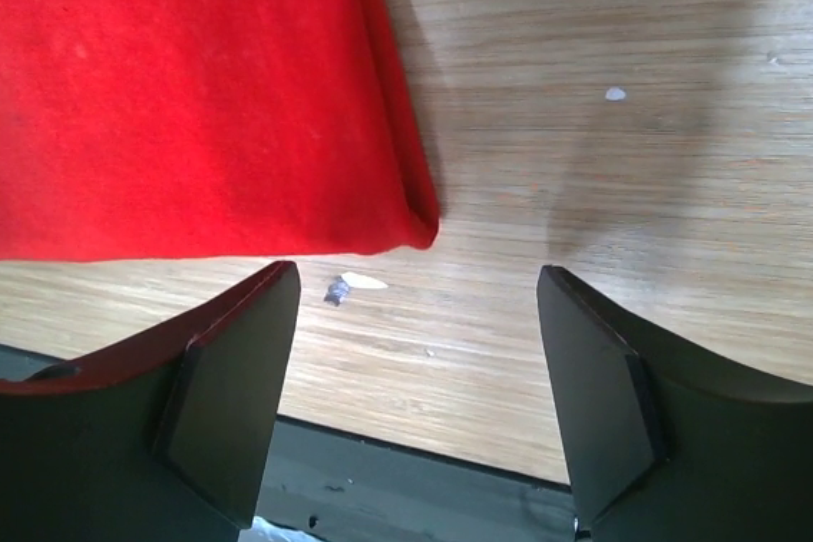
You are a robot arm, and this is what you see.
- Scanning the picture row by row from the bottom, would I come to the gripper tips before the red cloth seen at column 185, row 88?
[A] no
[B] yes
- B
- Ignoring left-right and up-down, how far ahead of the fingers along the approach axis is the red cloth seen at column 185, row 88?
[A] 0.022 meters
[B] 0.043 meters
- B
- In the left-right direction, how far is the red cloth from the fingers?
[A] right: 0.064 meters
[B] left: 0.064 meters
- B
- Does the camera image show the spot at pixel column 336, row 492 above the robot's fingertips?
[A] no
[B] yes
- A
